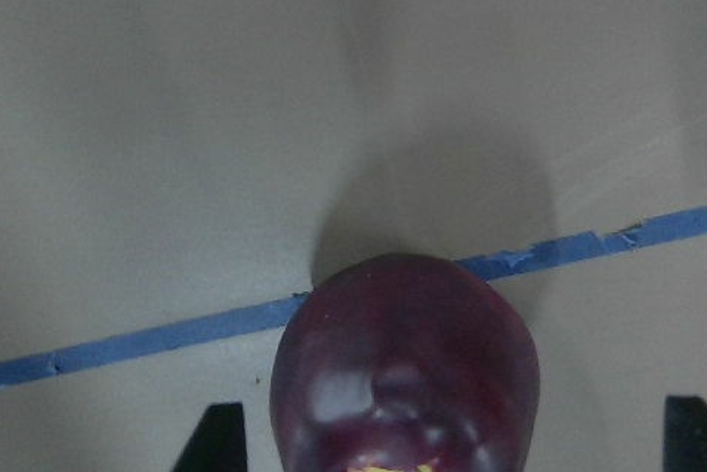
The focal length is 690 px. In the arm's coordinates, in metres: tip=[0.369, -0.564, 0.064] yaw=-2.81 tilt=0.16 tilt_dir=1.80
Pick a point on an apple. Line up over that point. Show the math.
Apple: pixel (404, 391)
Spot straight below the gripper: (449, 413)
Gap right in the image ~ -0.010 m
Gap up in the image ~ 0.004 m
Image right, in the arm's axes = (cos(yaw), sin(yaw)) = (cos(-2.81), sin(-2.81)) = (-0.946, -0.326)
Image up, in the arm's axes = (-sin(yaw), cos(yaw)) = (0.326, -0.946)
Move = gap right * image right + gap up * image up = -0.010 * (-0.946, -0.326) + 0.004 * (0.326, -0.946) = (0.011, -0.001) m
Target = tip + move = (0.369, -0.564) + (0.011, -0.001) = (0.380, -0.565) m
Distance to move = sqrt(0.011**2 + (-0.001)**2) = 0.011 m
Lined up already (within 0.02 m)? 0.011 < 0.02, so yes
